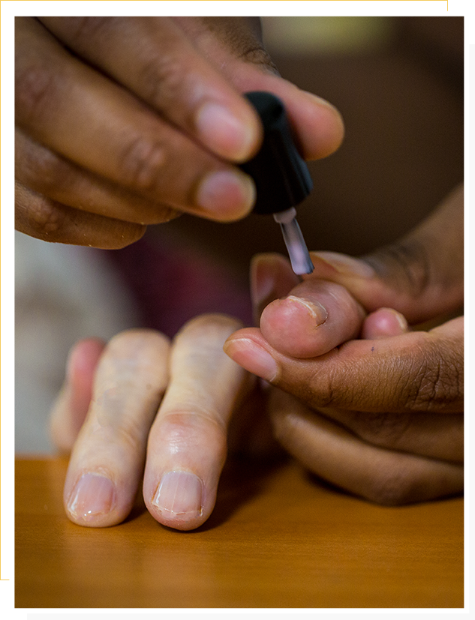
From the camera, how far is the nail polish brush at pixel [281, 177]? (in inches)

Around 8.5 in.

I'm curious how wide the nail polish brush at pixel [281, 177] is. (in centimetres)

Around 1.5 cm.

